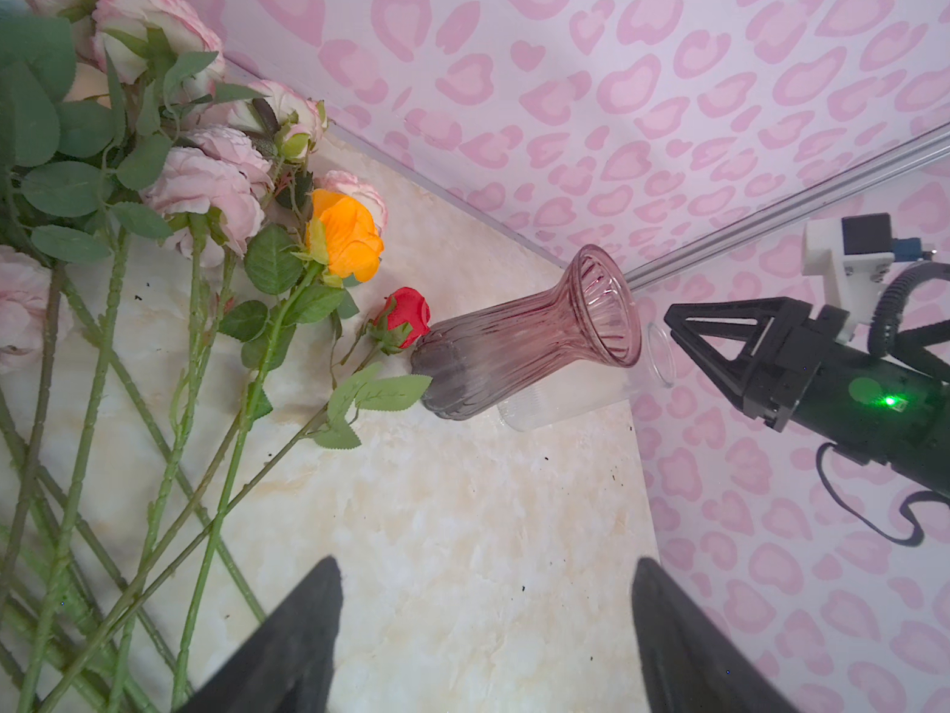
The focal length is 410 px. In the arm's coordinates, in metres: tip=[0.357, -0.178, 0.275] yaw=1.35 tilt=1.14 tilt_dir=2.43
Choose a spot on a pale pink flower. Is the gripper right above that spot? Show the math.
Pale pink flower: at (2, 281)
Spot straight below the gripper: (177, 577)
Offset right in the picture ≈ -0.122 m
Offset up in the picture ≈ 0.128 m
Picture right, in the arm's axes = (cos(yaw), sin(yaw)) = (cos(1.35), sin(1.35)) = (0.219, 0.976)
Picture up, in the arm's axes = (-sin(yaw), cos(yaw)) = (-0.976, 0.219)
Move = offset right · picture right + offset up · picture up = -0.122 · (0.219, 0.976) + 0.128 · (-0.976, 0.219) = (-0.152, -0.091) m
Goal = tip + move = (0.357, -0.178) + (-0.152, -0.091) = (0.205, -0.269) m
Length of the move = √((-0.152)² + (-0.091)²) = 0.177 m
Lined up (within 0.02 m)? 0.177 ≥ 0.02, so no
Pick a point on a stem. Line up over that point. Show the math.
Stem: at (31, 465)
Spot straight below the gripper: (177, 577)
Offset right in the picture ≈ -0.084 m
Offset up in the picture ≈ 0.050 m
Picture right, in the arm's axes = (cos(yaw), sin(yaw)) = (cos(1.35), sin(1.35)) = (0.219, 0.976)
Picture up, in the arm's axes = (-sin(yaw), cos(yaw)) = (-0.976, 0.219)
Move = offset right · picture right + offset up · picture up = -0.084 · (0.219, 0.976) + 0.050 · (-0.976, 0.219) = (-0.067, -0.071) m
Goal = tip + move = (0.357, -0.178) + (-0.067, -0.071) = (0.290, -0.249) m
Length of the move = √((-0.067)² + (-0.071)²) = 0.098 m
Lined up to begin with (within 0.02 m)? 0.098 ≥ 0.02, so no
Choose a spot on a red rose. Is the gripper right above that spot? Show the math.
Red rose: at (407, 309)
Spot straight below the gripper: (177, 577)
Offset right in the picture ≈ 0.119 m
Offset up in the picture ≈ 0.213 m
Picture right, in the arm's axes = (cos(yaw), sin(yaw)) = (cos(1.35), sin(1.35)) = (0.219, 0.976)
Picture up, in the arm's axes = (-sin(yaw), cos(yaw)) = (-0.976, 0.219)
Move = offset right · picture right + offset up · picture up = 0.119 · (0.219, 0.976) + 0.213 · (-0.976, 0.219) = (-0.182, 0.163) m
Goal = tip + move = (0.357, -0.178) + (-0.182, 0.163) = (0.175, -0.015) m
Length of the move = √((-0.182)² + 0.163²) = 0.244 m
Lined up (within 0.02 m)? 0.244 ≥ 0.02, so no
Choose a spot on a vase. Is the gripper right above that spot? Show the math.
Vase: at (488, 352)
Spot straight below the gripper: (177, 577)
Offset right in the picture ≈ 0.162 m
Offset up in the picture ≈ 0.163 m
Picture right, in the arm's axes = (cos(yaw), sin(yaw)) = (cos(1.35), sin(1.35)) = (0.219, 0.976)
Picture up, in the arm's axes = (-sin(yaw), cos(yaw)) = (-0.976, 0.219)
Move = offset right · picture right + offset up · picture up = 0.162 · (0.219, 0.976) + 0.163 · (-0.976, 0.219) = (-0.124, 0.194) m
Goal = tip + move = (0.357, -0.178) + (-0.124, 0.194) = (0.233, 0.016) m
Length of the move = √((-0.124)² + 0.194²) = 0.230 m
Lined up (within 0.02 m)? 0.230 ≥ 0.02, so no
